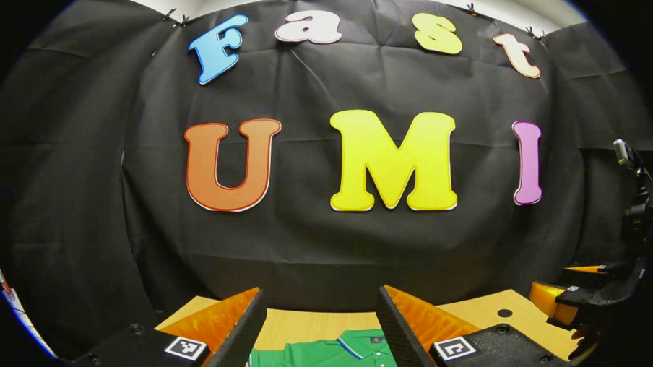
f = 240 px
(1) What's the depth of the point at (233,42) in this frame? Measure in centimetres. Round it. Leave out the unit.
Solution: 63
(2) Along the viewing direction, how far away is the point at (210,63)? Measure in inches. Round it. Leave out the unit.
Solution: 25
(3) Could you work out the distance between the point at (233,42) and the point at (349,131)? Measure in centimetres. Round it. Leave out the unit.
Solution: 57
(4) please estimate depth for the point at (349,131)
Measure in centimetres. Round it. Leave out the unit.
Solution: 58
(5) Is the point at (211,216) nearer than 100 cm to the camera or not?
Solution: yes
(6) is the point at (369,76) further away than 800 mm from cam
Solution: no
